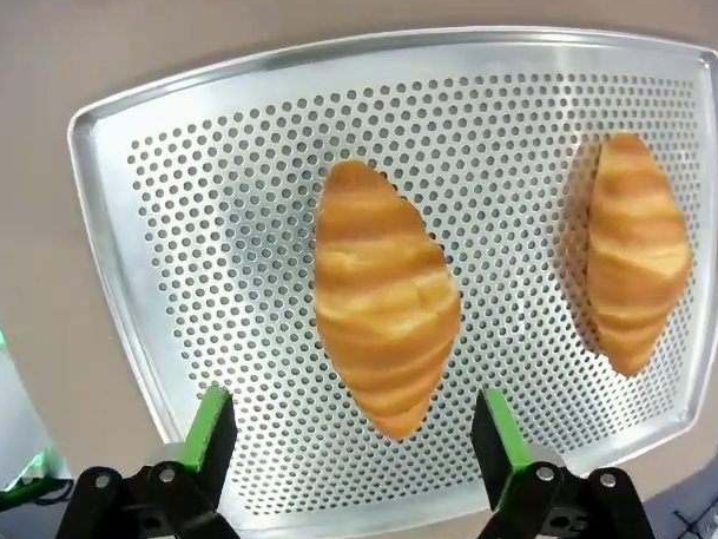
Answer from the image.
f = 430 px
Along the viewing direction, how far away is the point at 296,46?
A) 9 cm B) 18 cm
B) 18 cm
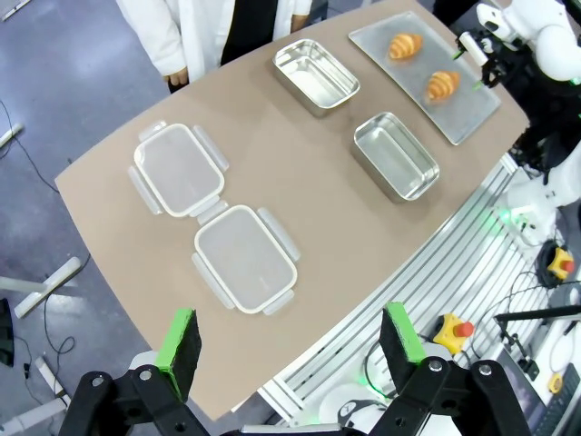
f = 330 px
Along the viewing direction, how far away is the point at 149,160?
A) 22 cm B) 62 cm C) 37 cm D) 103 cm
B) 62 cm
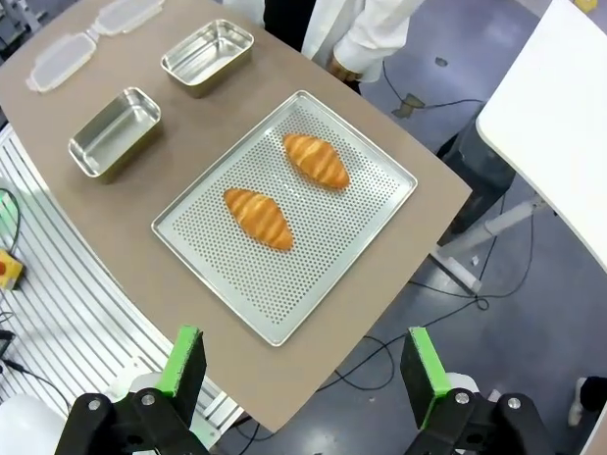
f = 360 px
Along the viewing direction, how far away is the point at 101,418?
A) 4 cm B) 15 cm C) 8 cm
C) 8 cm
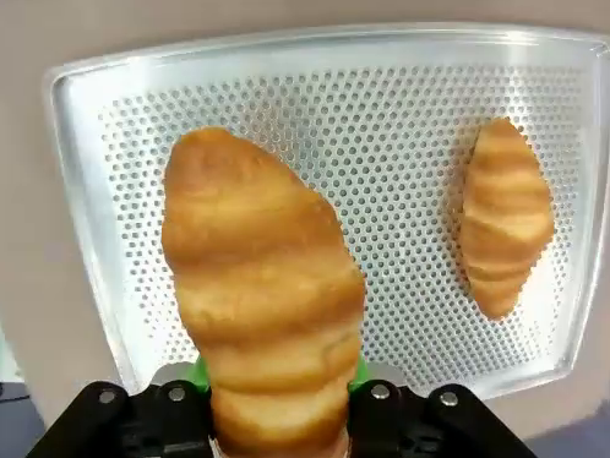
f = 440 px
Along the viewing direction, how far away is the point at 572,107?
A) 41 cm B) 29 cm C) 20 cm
B) 29 cm
